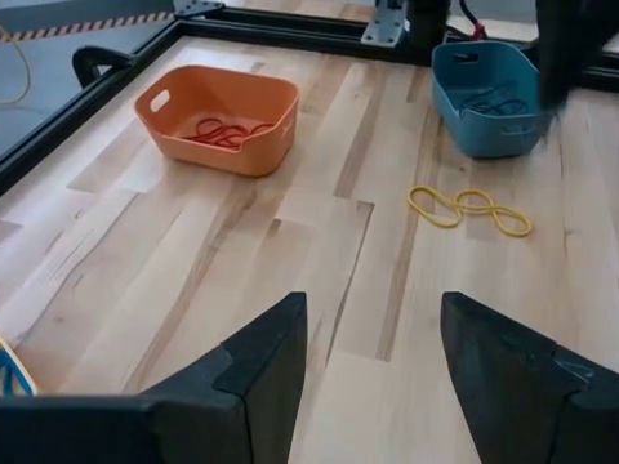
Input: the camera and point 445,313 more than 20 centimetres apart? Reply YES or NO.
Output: NO
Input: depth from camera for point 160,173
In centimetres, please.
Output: 44.5 centimetres
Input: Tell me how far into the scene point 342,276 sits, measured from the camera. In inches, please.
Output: 13.7 inches
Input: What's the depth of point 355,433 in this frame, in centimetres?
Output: 26.8 centimetres
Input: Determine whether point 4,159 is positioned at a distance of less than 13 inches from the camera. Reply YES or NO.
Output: NO
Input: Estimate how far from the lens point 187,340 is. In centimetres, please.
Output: 31.8 centimetres
